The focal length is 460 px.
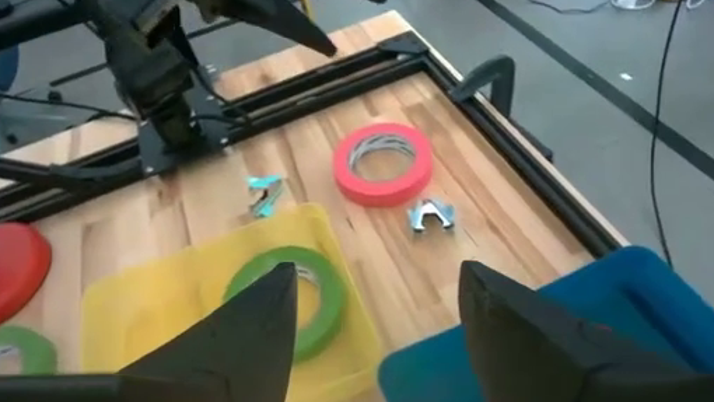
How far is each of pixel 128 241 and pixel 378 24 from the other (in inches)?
20.66

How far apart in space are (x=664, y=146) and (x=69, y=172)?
1.795 m

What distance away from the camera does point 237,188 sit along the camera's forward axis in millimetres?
588

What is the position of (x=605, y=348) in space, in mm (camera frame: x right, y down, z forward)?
(36, 21, 67)

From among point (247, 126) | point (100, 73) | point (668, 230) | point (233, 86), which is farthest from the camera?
point (100, 73)

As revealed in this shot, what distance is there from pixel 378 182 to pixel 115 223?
0.347 metres

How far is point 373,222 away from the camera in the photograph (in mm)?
526

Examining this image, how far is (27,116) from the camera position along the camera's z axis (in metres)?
2.163

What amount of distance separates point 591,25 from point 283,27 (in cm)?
229.1

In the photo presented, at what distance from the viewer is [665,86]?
180.9 cm

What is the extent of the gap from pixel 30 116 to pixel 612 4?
2.884m

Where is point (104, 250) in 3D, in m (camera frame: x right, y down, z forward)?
(-0.317, 0.061, 0.554)

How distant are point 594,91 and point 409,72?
1.471 metres

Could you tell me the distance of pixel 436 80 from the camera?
66.1 cm

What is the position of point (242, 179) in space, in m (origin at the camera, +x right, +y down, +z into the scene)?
(-0.151, -0.028, 0.596)

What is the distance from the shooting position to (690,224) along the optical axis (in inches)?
55.82

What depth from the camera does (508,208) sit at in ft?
1.681

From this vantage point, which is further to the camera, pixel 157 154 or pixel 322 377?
pixel 157 154

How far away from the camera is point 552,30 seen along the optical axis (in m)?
2.148

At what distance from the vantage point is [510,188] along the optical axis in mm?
529

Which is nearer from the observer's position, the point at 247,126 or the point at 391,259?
the point at 391,259

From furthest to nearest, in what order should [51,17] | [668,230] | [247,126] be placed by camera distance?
[668,230]
[51,17]
[247,126]

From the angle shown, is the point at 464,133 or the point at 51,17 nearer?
the point at 464,133
